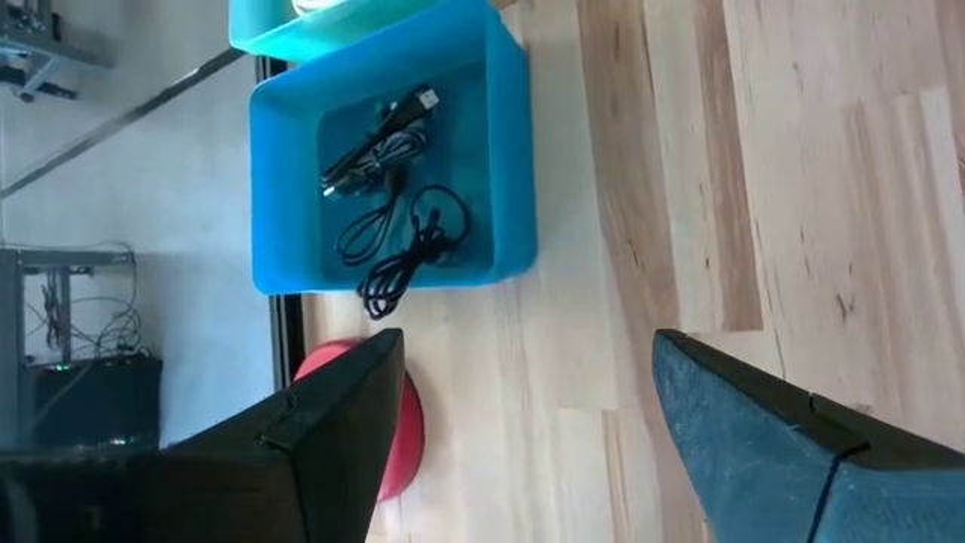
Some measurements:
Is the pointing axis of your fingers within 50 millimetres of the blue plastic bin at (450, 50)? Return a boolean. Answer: false
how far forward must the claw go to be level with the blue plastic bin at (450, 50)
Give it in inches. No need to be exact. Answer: 12 inches along the approach axis.
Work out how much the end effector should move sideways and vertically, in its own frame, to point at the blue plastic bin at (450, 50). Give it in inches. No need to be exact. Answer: Move the gripper 2 inches left and 4 inches up.
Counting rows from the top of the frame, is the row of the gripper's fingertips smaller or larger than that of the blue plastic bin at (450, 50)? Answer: The row number is larger for the gripper's fingertips.
